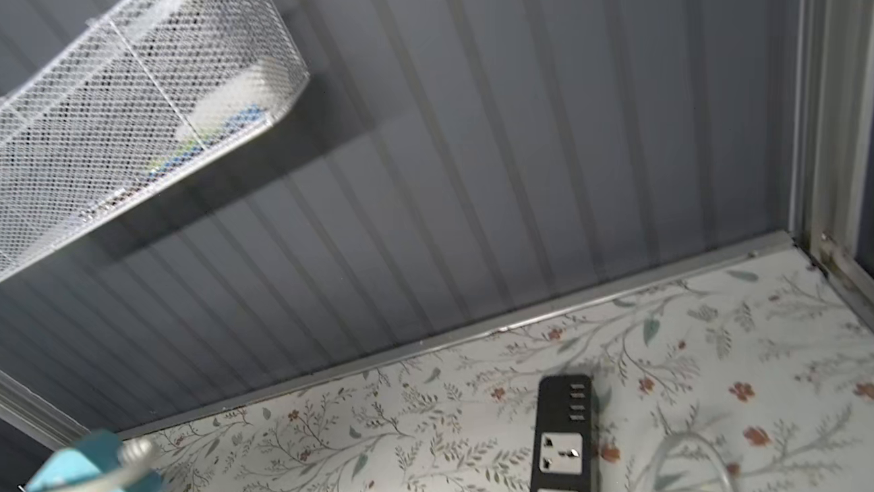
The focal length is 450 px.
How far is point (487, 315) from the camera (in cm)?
60.8
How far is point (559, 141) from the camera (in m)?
0.448
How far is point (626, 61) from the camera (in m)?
0.398
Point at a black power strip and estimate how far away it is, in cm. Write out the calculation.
Location: (562, 478)
Edges: (531, 474), (597, 473)
Size in pixels = sqrt((597 - 531)^2 + (474 - 473)^2) = 66 px
Actual size ≈ 5.2 cm
Distance from the camera = focal length * actual size / size in pixels = 450 * 5.2 / 66 = 35.5 cm
